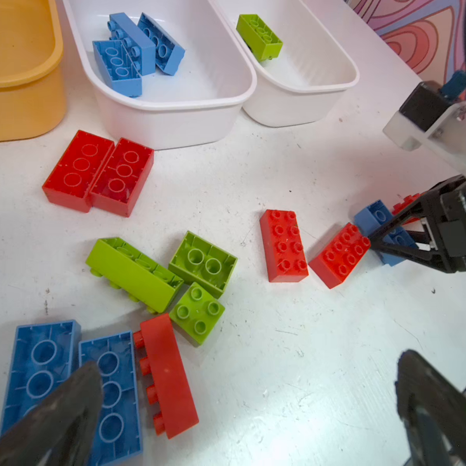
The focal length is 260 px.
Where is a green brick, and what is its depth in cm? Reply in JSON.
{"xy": [115, 261], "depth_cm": 18.1}
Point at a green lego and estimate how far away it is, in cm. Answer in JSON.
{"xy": [203, 264], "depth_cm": 21.6}
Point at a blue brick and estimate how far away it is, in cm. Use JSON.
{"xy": [117, 440], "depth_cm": 15.0}
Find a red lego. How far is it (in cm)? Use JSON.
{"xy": [177, 416], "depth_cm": 15.4}
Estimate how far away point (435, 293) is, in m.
0.294
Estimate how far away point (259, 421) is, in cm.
19.1
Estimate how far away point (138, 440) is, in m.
0.151
